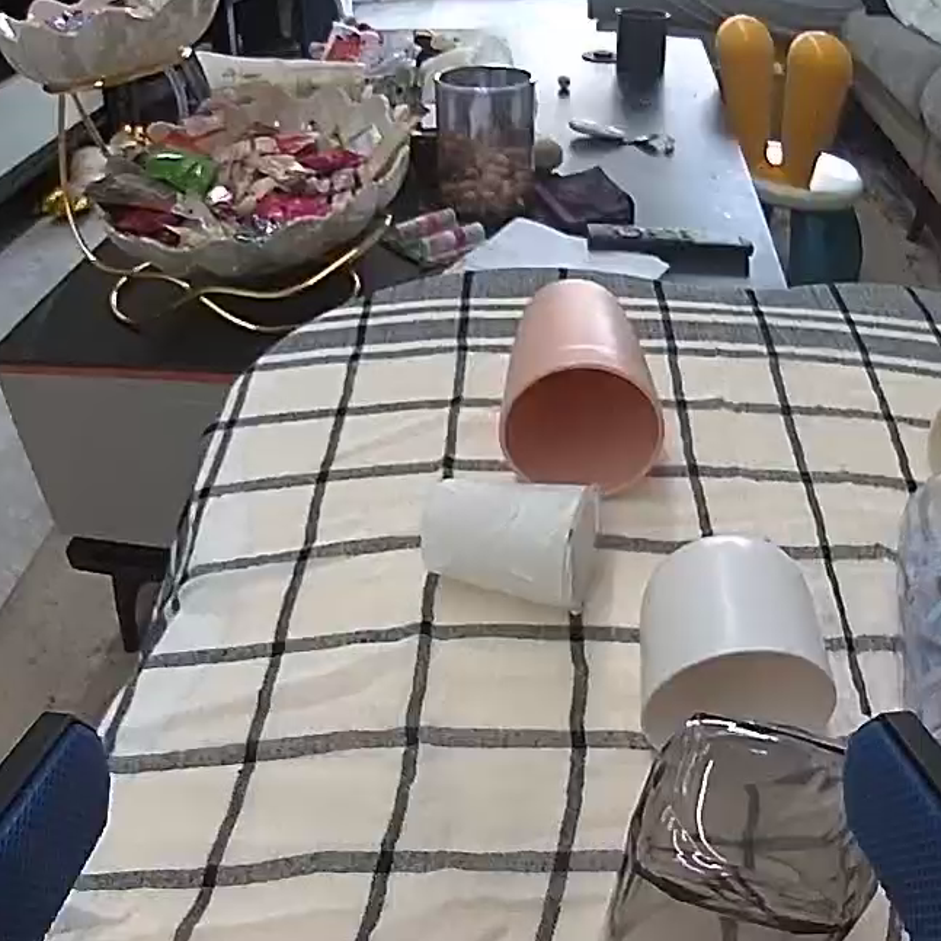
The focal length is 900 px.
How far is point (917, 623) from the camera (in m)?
0.301
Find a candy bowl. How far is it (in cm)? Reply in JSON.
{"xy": [253, 179], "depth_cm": 72.7}
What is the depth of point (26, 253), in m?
1.839
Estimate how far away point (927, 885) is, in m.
0.080
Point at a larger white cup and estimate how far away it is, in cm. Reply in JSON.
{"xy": [732, 637], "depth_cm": 27.3}
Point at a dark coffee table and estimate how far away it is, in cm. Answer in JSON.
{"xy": [674, 165], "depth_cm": 100.7}
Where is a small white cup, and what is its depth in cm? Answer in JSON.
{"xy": [511, 543], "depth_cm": 34.5}
